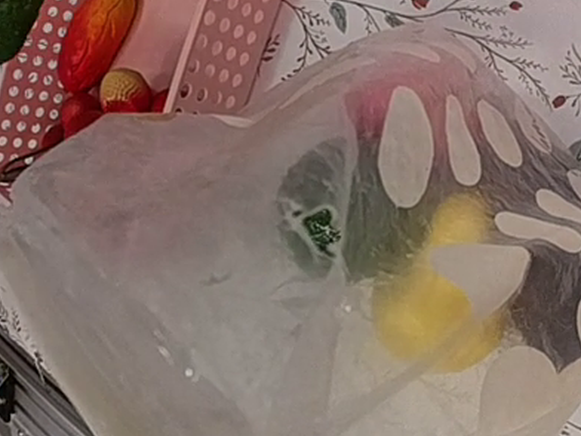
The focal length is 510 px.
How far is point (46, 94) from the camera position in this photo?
0.406 meters

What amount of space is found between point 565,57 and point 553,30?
0.017 metres

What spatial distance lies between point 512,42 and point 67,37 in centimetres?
34.1

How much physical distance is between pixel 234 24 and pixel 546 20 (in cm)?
18.4

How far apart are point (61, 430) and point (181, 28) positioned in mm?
419

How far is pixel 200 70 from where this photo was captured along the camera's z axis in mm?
281

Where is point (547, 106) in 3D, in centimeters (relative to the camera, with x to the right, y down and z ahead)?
(14.1, -6.2, 24.9)

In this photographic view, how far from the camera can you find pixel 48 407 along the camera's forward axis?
1.574 ft

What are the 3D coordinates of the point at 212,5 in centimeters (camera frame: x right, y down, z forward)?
(-4.4, -12.0, 26.7)

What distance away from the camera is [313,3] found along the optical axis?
317 millimetres

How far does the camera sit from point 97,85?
404 mm

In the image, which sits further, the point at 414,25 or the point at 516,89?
the point at 414,25

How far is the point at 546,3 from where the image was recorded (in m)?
0.245

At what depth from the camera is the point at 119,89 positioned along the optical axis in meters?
0.315

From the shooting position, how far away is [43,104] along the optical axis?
0.408 meters

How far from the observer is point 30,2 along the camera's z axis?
9.27 inches

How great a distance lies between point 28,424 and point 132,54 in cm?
43.1

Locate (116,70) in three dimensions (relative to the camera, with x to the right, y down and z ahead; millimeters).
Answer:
(-118, -100, 319)

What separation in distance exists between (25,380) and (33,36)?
37.2cm
